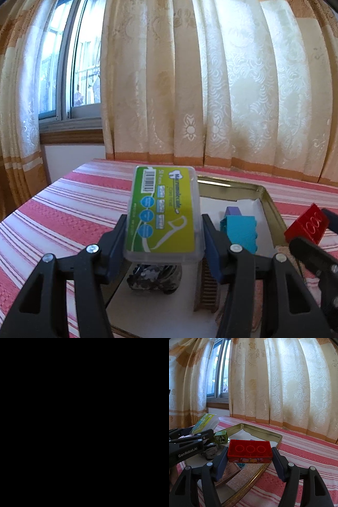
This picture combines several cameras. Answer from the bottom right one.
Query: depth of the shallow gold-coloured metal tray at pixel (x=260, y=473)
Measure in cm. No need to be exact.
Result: Close to 14 cm.
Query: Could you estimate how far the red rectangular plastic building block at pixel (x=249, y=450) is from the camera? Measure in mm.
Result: The camera is 108 mm from the red rectangular plastic building block at pixel (x=249, y=450).
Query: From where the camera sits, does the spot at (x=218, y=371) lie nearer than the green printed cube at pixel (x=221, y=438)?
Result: no
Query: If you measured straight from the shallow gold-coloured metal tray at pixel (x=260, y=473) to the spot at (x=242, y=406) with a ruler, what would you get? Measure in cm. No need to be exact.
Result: About 48 cm, straight-line.
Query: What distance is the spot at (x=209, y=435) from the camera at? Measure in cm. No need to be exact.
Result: Around 15 cm.
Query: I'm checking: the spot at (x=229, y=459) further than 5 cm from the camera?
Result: yes
